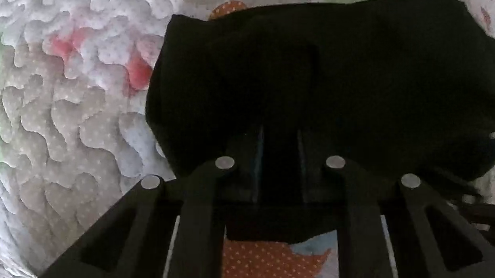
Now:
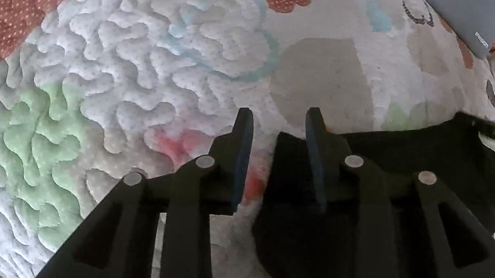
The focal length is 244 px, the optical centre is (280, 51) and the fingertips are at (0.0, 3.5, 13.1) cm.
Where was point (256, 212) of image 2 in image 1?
[145, 99]
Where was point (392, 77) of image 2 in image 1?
out of view
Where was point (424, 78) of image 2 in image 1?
out of view
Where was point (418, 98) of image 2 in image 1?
out of view
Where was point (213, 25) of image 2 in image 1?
out of view
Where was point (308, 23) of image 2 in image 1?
out of view
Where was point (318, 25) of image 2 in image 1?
out of view
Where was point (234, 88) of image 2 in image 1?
out of view
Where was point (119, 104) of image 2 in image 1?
[26, 24]
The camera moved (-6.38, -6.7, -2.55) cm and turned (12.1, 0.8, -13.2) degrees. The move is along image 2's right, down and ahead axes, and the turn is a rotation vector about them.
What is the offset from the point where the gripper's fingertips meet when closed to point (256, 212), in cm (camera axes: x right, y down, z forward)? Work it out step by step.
Match in image 1: (145, 99)
Lens distortion: too large to triangulate
Depth ≈ 12.8 cm
Right of the camera ≈ -1.5 cm
Down from the camera ≈ 10.1 cm
Offset = (right, down, depth) - fingertips = (-1.5, 10.1, 12.8) - (0.0, 3.5, 13.1) = (-1.5, 6.6, -0.3) cm
Between the fingers? no
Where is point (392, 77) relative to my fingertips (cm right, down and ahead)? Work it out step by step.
Match in image 1: out of view, so can't triangulate
Depth ≈ 26.8 cm
Right of the camera ≈ 13.4 cm
Down from the camera ≈ 3.2 cm
Offset = (right, down, depth) - fingertips = (13.4, 3.2, 26.8) - (0.0, 3.5, 13.1) = (13.4, -0.3, 13.7) cm
Between the fingers? no
